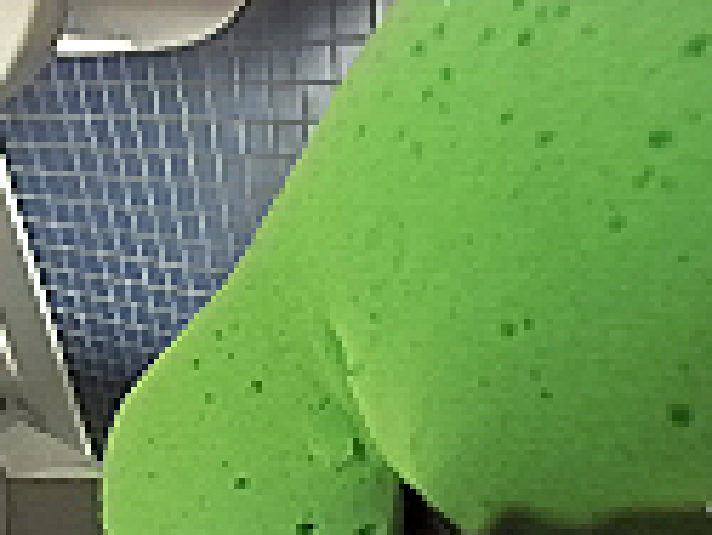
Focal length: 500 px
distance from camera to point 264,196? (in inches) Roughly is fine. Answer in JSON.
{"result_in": 31}
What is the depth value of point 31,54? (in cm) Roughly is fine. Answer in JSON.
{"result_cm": 38}
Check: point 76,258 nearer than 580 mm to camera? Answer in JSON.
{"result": false}
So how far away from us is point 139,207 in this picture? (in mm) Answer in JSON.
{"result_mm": 888}
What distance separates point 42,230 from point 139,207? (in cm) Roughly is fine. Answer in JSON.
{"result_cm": 29}
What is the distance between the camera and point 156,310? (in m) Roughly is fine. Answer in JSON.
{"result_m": 0.97}
